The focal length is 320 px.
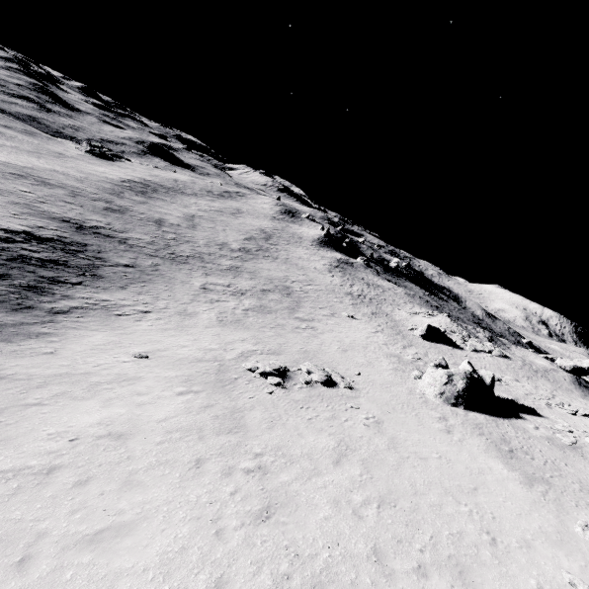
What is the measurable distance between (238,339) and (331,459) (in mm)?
14172

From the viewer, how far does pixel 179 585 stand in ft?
22.5

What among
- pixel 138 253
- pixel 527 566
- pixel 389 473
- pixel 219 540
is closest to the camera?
pixel 219 540

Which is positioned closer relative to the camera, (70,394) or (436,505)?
(436,505)

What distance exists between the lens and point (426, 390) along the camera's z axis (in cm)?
2162

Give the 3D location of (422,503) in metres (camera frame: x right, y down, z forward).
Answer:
(4.38, 7.17, 10.78)

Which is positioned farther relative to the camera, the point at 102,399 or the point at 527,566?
the point at 102,399

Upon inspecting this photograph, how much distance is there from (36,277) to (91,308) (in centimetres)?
478

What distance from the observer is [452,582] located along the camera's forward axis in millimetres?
8091

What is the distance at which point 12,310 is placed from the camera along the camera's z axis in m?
17.9

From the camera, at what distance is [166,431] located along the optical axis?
12.1 metres

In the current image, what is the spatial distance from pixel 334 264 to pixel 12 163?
6260cm

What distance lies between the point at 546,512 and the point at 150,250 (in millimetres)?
42205

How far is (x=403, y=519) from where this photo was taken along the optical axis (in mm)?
9909

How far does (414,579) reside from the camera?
7966mm

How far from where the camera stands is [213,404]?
1474cm

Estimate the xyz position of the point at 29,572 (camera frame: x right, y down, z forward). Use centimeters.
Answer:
(-560, 588, 656)

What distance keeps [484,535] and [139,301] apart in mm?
26396

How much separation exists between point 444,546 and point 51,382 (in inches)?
621

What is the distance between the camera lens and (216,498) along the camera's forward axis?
939 cm

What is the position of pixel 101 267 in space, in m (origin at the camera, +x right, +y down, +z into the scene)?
(-18.10, -2.50, 29.48)

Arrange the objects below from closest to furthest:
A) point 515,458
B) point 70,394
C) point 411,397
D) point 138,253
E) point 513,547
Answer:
1. point 513,547
2. point 70,394
3. point 515,458
4. point 411,397
5. point 138,253

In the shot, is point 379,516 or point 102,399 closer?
point 379,516
